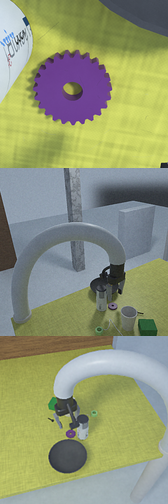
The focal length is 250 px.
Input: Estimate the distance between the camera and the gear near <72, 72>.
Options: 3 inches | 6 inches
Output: 6 inches
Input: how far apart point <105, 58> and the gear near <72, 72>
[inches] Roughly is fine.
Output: 1 inch
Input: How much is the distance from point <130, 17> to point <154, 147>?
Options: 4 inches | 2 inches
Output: 4 inches
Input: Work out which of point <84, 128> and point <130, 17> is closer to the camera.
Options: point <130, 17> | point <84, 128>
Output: point <130, 17>
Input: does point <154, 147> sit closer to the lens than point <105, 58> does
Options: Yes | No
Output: No
